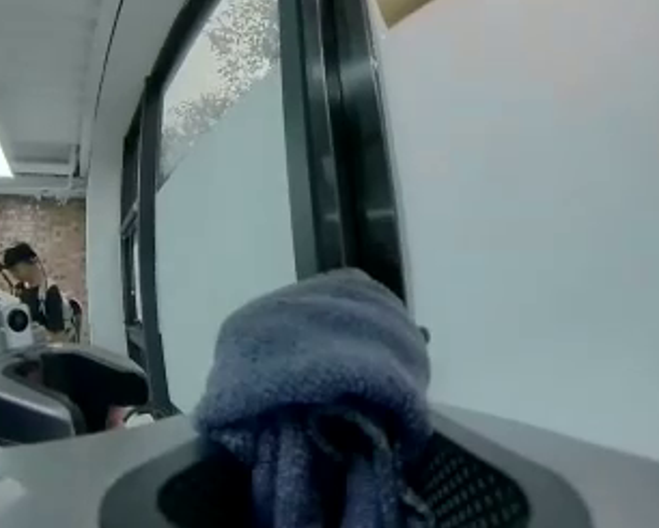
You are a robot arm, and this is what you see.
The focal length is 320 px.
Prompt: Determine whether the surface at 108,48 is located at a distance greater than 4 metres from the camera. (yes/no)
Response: no

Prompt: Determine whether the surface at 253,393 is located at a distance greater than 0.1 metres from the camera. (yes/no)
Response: no

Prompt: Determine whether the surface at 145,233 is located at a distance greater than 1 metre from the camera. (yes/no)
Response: yes

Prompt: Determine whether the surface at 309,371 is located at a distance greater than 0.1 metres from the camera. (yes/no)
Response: no

